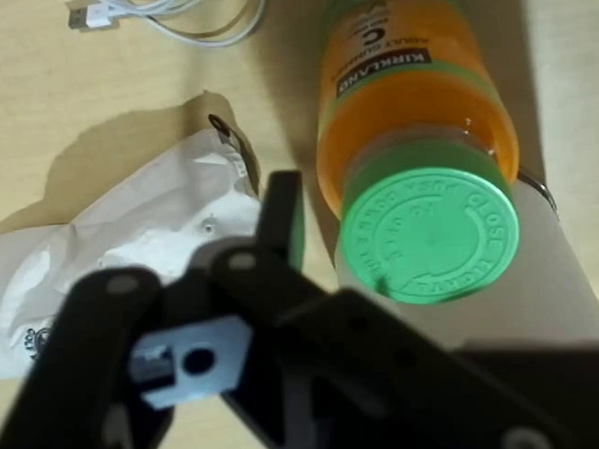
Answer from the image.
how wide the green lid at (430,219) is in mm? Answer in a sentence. The breadth of the green lid at (430,219) is about 67 millimeters.
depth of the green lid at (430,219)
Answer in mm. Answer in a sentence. The distance from the camera to the green lid at (430,219) is 256 millimeters.
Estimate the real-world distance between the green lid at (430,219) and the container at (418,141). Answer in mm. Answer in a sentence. The Euclidean distance from the green lid at (430,219) to the container at (418,141) measures 30 millimeters.
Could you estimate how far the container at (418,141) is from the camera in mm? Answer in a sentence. The depth of the container at (418,141) is 261 millimeters.
